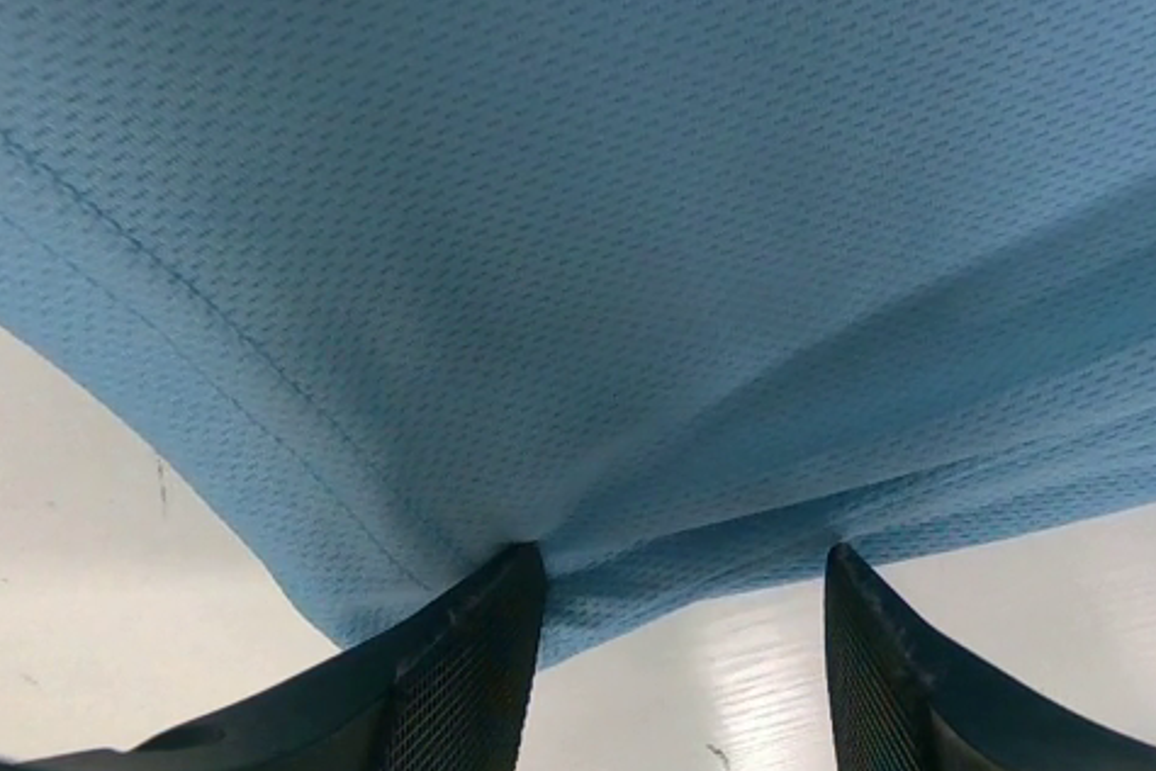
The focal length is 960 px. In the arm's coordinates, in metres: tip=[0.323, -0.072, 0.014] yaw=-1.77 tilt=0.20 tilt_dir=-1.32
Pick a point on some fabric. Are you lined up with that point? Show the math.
Fabric: at (680, 222)
Spot straight below the gripper: (676, 558)
Offset right in the image ≈ 0.002 m
Offset up in the image ≈ 0.060 m
Image right, in the arm's axes = (cos(yaw), sin(yaw)) = (cos(-1.77), sin(-1.77)) = (-0.198, -0.980)
Image up, in the arm's axes = (-sin(yaw), cos(yaw)) = (0.980, -0.198)
Move = offset right * image right + offset up * image up = 0.002 * (-0.198, -0.980) + 0.060 * (0.980, -0.198) = (0.058, -0.014) m
New position = tip + move = (0.323, -0.072) + (0.058, -0.014) = (0.381, -0.086) m
Length of the move = sqrt(0.058^2 + (-0.014)^2) = 0.060 m
Lined up (within 0.02 m)? 0.060 >= 0.02, so no
